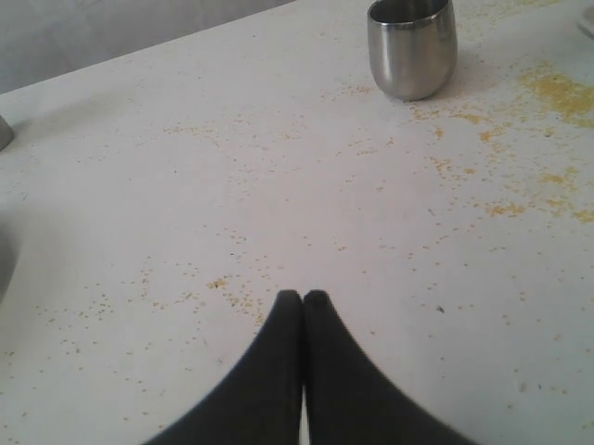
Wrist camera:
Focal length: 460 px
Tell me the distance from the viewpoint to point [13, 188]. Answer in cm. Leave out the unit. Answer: 47
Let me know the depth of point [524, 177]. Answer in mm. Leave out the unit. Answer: 312
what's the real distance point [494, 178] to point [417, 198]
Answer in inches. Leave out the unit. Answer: 2
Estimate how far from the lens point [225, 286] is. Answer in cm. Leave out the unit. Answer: 30
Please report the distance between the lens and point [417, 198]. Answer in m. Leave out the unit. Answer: 0.32
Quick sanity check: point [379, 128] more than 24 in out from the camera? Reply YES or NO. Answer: NO
